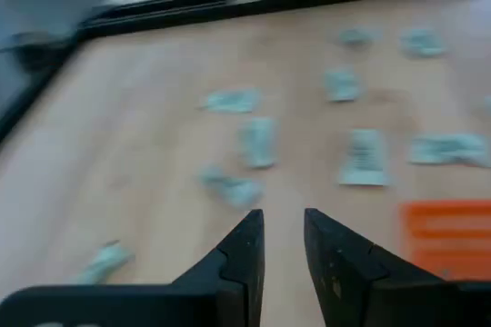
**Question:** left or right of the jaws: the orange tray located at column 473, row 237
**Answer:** Right

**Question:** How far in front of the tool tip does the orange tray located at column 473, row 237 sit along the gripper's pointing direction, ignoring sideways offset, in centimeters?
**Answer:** 6.5 cm

